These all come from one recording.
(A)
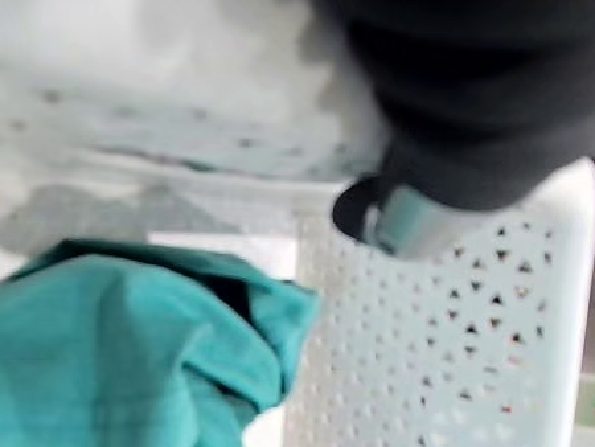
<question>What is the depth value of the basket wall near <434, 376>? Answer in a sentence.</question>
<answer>The depth of the basket wall near <434, 376> is 0.188 m.</answer>
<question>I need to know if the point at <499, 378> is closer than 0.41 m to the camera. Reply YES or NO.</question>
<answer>YES</answer>
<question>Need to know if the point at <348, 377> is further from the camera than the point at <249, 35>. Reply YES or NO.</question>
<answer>YES</answer>
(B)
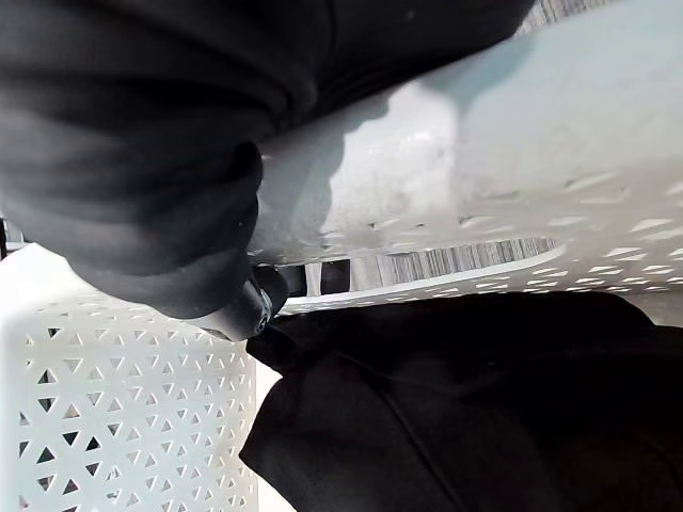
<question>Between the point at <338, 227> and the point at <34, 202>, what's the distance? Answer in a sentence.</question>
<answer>In the real scene, the point at <338, 227> and the point at <34, 202> are separated by 0.052 m, point to point.</answer>
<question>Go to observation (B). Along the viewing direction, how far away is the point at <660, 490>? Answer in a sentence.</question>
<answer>From where the picture was taken, the point at <660, 490> is about 0.114 m away.</answer>
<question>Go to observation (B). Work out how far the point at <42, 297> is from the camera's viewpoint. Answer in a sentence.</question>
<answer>Looking through the camera, the point at <42, 297> is about 0.117 m away.</answer>
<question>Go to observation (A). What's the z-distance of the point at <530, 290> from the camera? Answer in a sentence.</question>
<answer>From the lens, the point at <530, 290> is about 0.163 m away.</answer>
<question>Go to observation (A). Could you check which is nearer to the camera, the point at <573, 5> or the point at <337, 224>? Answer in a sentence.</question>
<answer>Measured from the camera, the closer of the point at <573, 5> and the point at <337, 224> is the point at <573, 5>.</answer>
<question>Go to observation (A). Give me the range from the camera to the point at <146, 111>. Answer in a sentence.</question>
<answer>From the look of it, the point at <146, 111> is 0.058 m from the camera.</answer>
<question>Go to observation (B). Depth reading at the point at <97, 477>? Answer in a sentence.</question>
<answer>The camera is separated from the point at <97, 477> by 0.144 m.</answer>
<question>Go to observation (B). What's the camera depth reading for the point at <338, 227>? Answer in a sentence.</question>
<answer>The point at <338, 227> appears at a camera distance of 0.074 m.</answer>
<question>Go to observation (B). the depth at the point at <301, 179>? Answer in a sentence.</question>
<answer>In camera coordinates, the point at <301, 179> has a depth of 0.068 m.</answer>
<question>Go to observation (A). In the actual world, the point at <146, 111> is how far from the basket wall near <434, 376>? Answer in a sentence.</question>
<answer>The point at <146, 111> and the basket wall near <434, 376> are 0.176 m apart.</answer>
